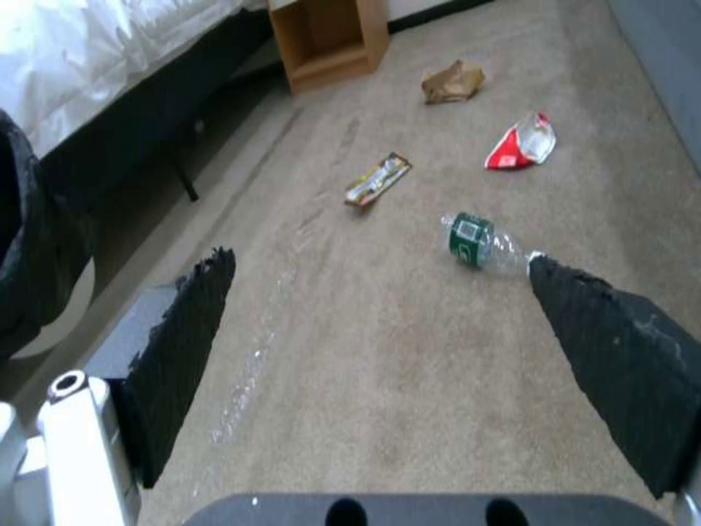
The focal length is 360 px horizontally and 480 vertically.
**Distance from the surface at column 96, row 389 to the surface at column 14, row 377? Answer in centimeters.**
Approximately 116.2 cm

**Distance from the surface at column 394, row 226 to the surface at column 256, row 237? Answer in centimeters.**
Approximately 38.2 cm

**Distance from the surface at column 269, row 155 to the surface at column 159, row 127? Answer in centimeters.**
Approximately 34.9 cm

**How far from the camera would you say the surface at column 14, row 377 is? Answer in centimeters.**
Approximately 88.5 cm

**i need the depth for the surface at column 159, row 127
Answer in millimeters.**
Approximately 1089 mm

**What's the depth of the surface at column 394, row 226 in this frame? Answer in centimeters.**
Approximately 76.7 cm

